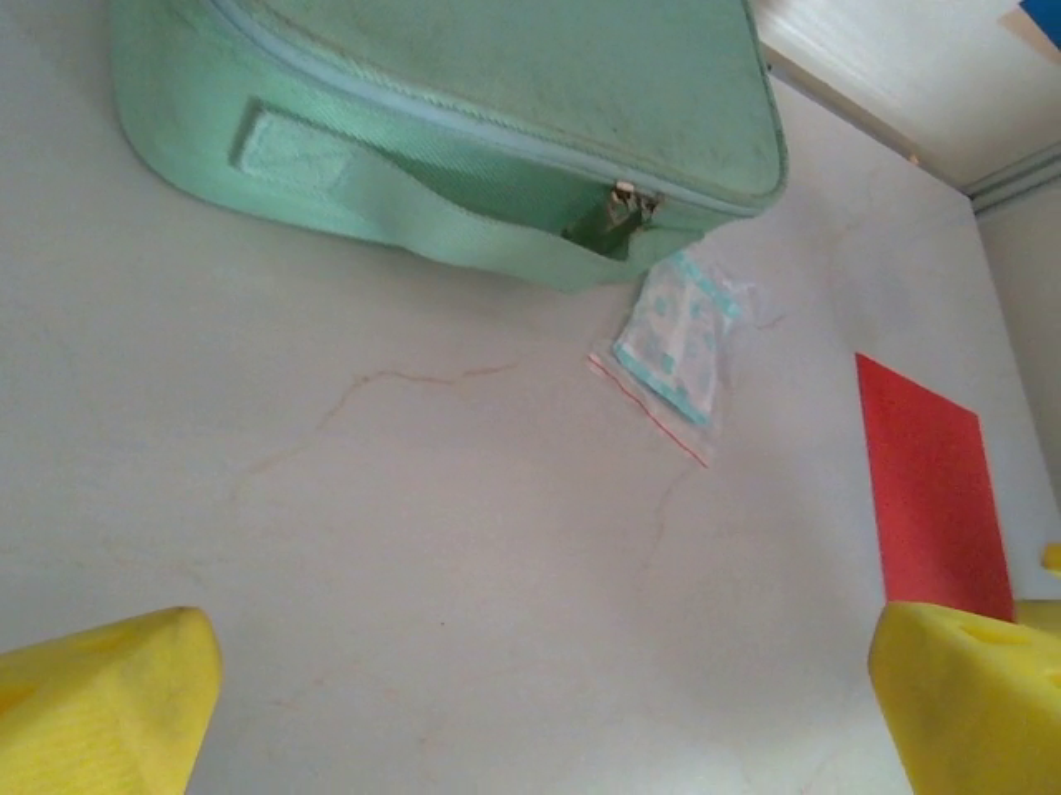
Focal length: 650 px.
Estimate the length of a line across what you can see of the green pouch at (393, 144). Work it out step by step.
True span ≈ 26.0 cm
Opposite edges: (130, 144), (784, 144)
Span in the image = 784 - 130 = 654 px
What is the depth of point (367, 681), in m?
0.217
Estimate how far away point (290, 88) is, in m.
0.175
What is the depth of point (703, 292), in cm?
37.4
